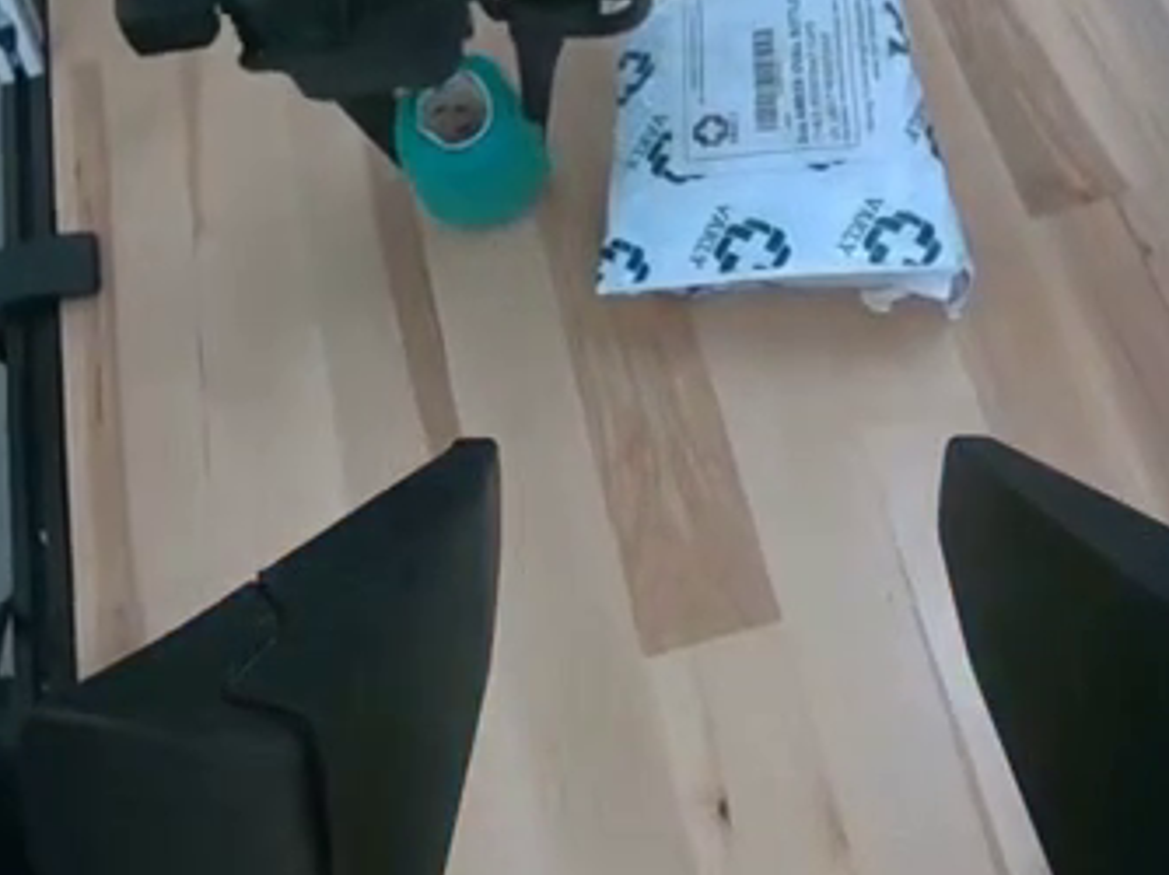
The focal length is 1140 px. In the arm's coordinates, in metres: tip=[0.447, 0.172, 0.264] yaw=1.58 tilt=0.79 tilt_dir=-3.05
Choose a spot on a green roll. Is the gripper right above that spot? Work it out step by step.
Green roll: pixel (467, 141)
Where the gripper would land: (718, 710)
Error right in the picture ≈ -0.079 m
Error up in the picture ≈ 0.180 m
Picture right, in the arm's axes = (cos(yaw), sin(yaw)) = (cos(1.58), sin(1.58)) = (-0.009, 1.000)
Picture up, in the arm's axes = (-sin(yaw), cos(yaw)) = (-1.000, -0.009)
Move = error right · picture right + error up · picture up = -0.079 · (-0.009, 1.000) + 0.180 · (-1.000, -0.009) = (-0.179, -0.081) m
Goal = tip + move = (0.447, 0.172) + (-0.179, -0.081) = (0.268, 0.091) m
Length of the move = √((-0.179)² + (-0.081)²) = 0.196 m
Lined up (within 0.02 m)? 0.196 ≥ 0.02, so no
